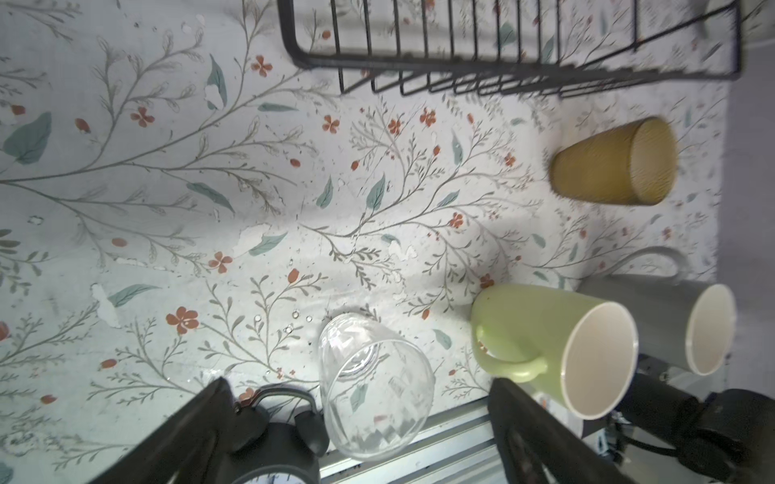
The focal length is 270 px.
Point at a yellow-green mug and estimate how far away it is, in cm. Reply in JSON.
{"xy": [558, 340], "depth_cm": 18.9}
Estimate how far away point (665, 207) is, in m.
0.39
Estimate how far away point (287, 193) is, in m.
0.22
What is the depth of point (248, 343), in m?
0.21
